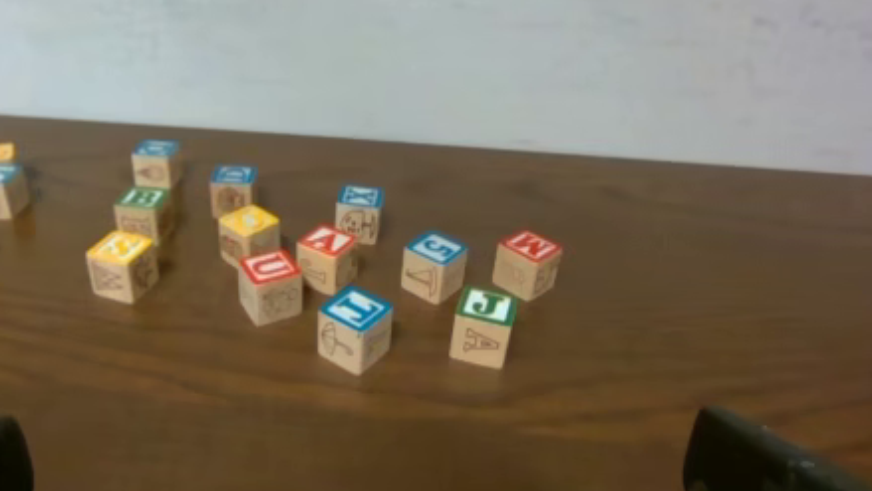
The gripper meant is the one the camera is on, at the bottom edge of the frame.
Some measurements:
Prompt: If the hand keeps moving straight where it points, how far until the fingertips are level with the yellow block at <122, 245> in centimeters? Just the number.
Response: 28.2

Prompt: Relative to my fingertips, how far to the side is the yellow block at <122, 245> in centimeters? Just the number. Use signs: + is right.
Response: -13.8

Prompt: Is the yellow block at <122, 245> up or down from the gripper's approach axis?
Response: down

